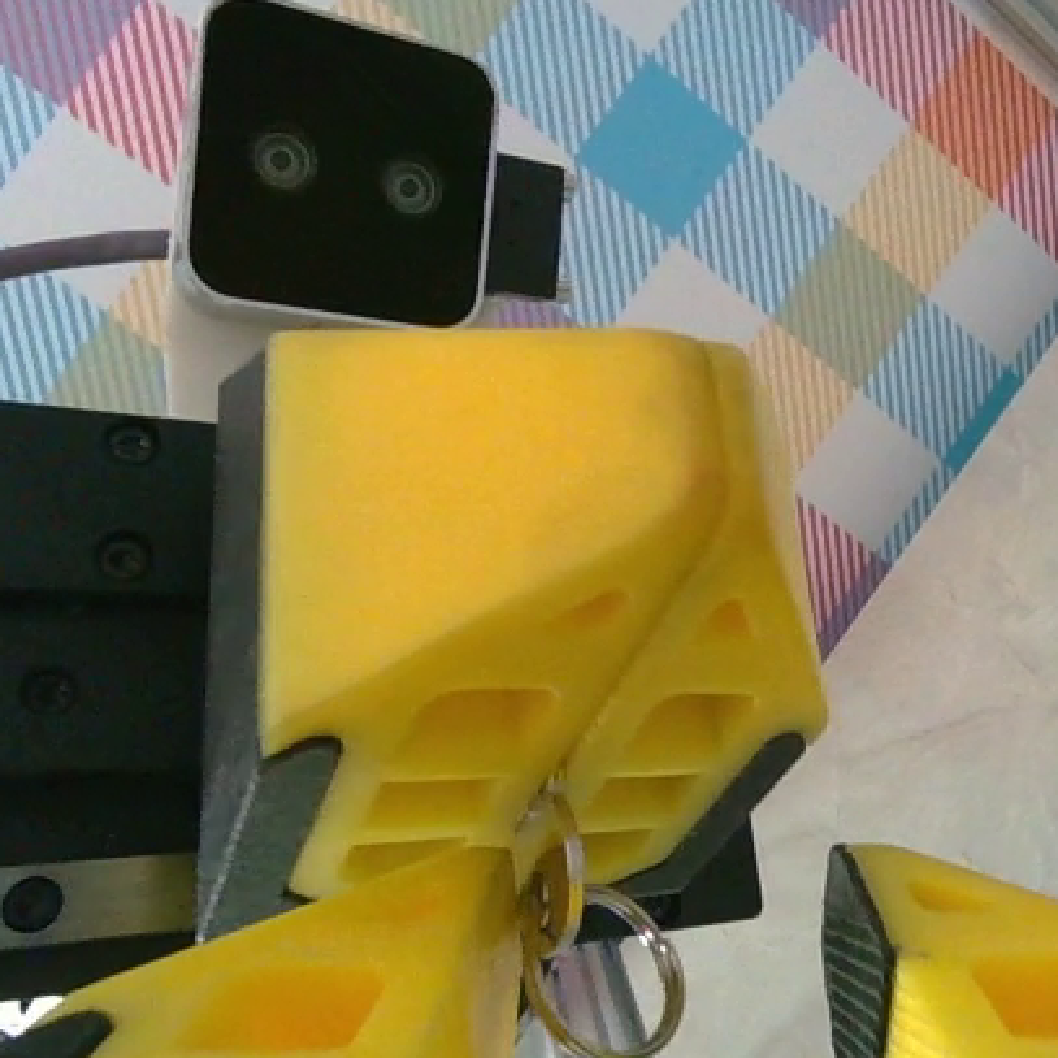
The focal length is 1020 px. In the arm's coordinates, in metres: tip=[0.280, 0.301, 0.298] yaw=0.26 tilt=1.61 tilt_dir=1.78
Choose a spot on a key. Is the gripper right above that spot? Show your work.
Key: pixel (547, 869)
Going straight down, the gripper lands at: (674, 898)
Offset right in the picture ≈ -0.008 m
Offset up in the picture ≈ 0.004 m
Picture right, in the arm's axes = (cos(yaw), sin(yaw)) = (cos(0.26), sin(0.26)) = (0.966, 0.257)
Picture up, in the arm's axes = (-sin(yaw), cos(yaw)) = (-0.257, 0.966)
Move = offset right × picture right + offset up × picture up = -0.008 × (0.966, 0.257) + 0.004 × (-0.257, 0.966) = (-0.009, 0.002) m
Target = tip + move = (0.280, 0.301) + (-0.009, 0.002) = (0.271, 0.303) m
Distance to move = √((-0.009)² + 0.002²) = 0.009 m
Lined up (within 0.02 m)? 0.009 < 0.02, so yes
